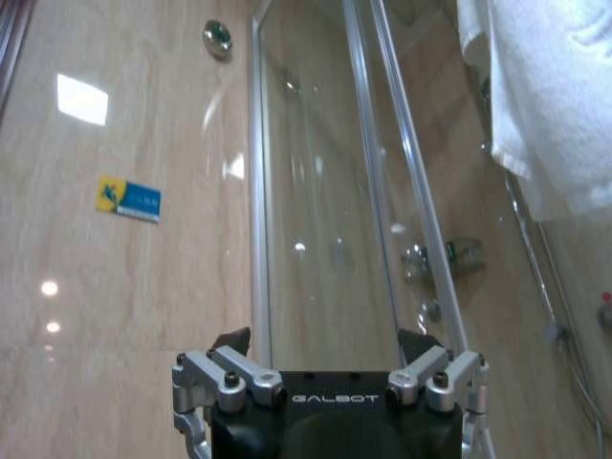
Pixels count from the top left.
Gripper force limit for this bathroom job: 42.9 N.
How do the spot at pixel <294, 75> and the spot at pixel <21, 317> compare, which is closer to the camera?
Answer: the spot at pixel <21, 317>
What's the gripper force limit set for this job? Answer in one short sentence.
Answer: The gripper force limit is 42.9 N.
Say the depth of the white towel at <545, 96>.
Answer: approximately 33.4 centimetres
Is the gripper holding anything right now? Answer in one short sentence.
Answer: No, the gripper doesn't appear to be holding anything.
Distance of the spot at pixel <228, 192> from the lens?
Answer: approximately 85.2 centimetres
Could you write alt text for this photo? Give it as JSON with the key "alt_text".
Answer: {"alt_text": "View past a robot gripper of a glass shower enclosure with metal frames, beige stone-look walls and a white towel hanging at the upper right."}
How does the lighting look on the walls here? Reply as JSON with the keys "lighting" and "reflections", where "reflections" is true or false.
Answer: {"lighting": "indoor light with bright glare spots on the glossy walls", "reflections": true}
